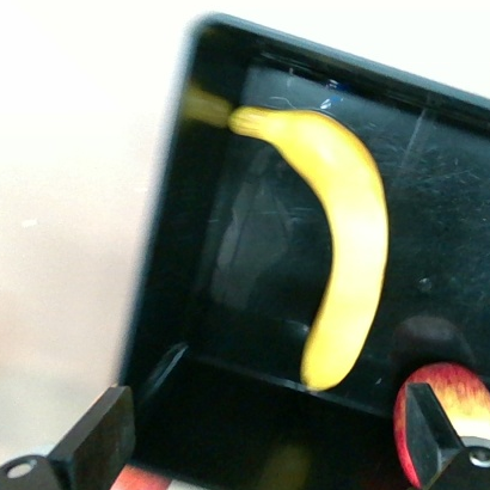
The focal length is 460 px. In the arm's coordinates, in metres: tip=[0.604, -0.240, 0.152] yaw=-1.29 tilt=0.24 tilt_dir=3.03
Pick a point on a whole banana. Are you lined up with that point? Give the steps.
Whole banana: pixel (343, 257)
Going straight down, the gripper lands at: (307, 241)
Error right in the picture: about 0.025 m
Error up in the picture: about 0.004 m
Picture right, in the arm's axes = (cos(yaw), sin(yaw)) = (cos(-1.29), sin(-1.29)) = (0.277, -0.961)
Picture up, in the arm's axes = (-sin(yaw), cos(yaw)) = (0.961, 0.277)
Move = error right * picture right + error up * picture up = 0.025 * (0.277, -0.961) + 0.004 * (0.961, 0.277) = (0.011, -0.023) m
Target = tip + move = (0.604, -0.240) + (0.011, -0.023) = (0.615, -0.263) m
Distance to move = sqrt(0.011^2 + (-0.023)^2) = 0.025 m
Lined up (within 0.02 m)? 0.025 >= 0.02, so no
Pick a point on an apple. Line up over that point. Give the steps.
Apple: pixel (459, 400)
Going straight down, the gripper lands at: (307, 241)
Error right in the picture: about 0.096 m
Error up in the picture: about -0.084 m
Picture right, in the arm's axes = (cos(yaw), sin(yaw)) = (cos(-1.29), sin(-1.29)) = (0.277, -0.961)
Picture up, in the arm's axes = (-sin(yaw), cos(yaw)) = (0.961, 0.277)
Move = error right * picture right + error up * picture up = 0.096 * (0.277, -0.961) + (-0.084) * (0.961, 0.277) = (-0.054, -0.116) m
Target = tip + move = (0.604, -0.240) + (-0.054, -0.116) = (0.550, -0.356) m
Distance to move = sqrt((-0.054)^2 + (-0.116)^2) = 0.128 m
Lined up before moving (within 0.02 m)? 0.128 >= 0.02, so no
